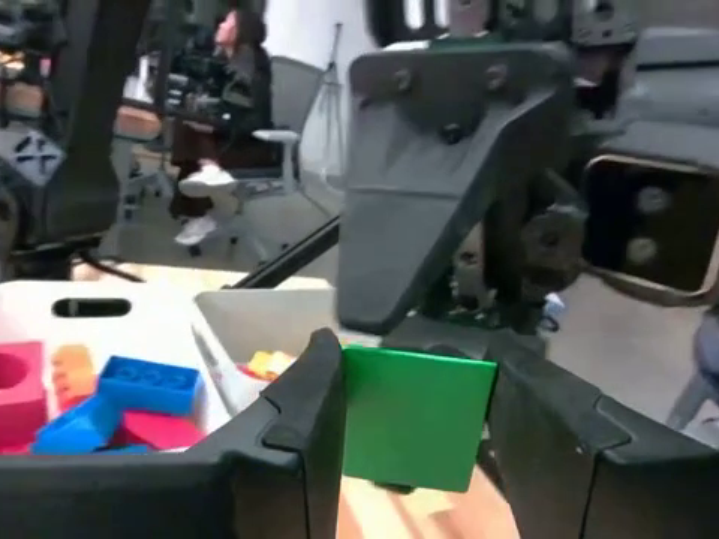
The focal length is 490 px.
1. Which of the green block at (417, 416) and pixel (528, 119) is at the front, depth-wise?
the green block at (417, 416)
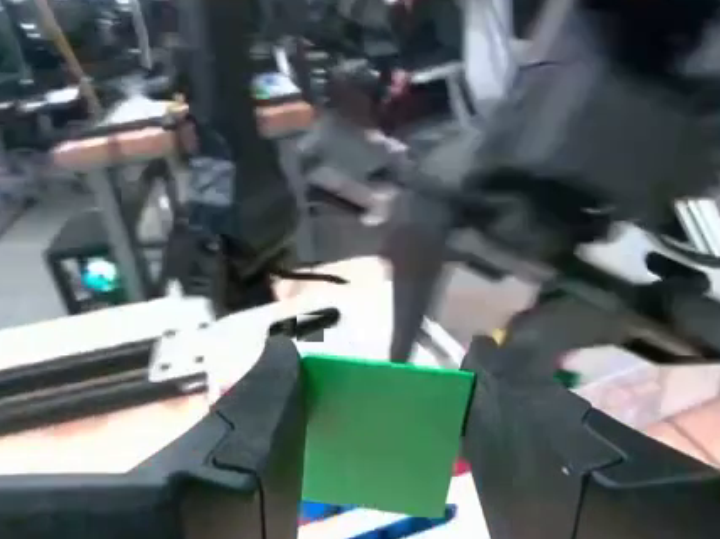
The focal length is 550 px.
2. Which of pixel (103, 17) and the green block at (385, 433) is at the front, depth-wise?
the green block at (385, 433)
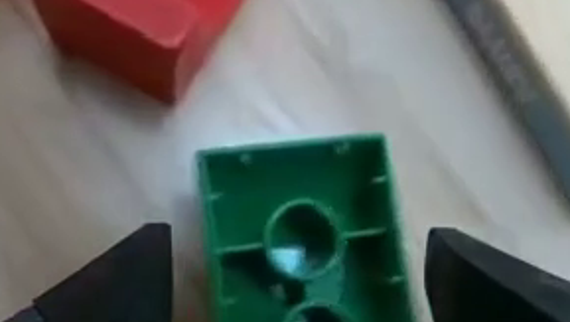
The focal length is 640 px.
3. Which of the tan oblong block at (559, 32) and pixel (373, 287) is at the front, depth-wise?
pixel (373, 287)
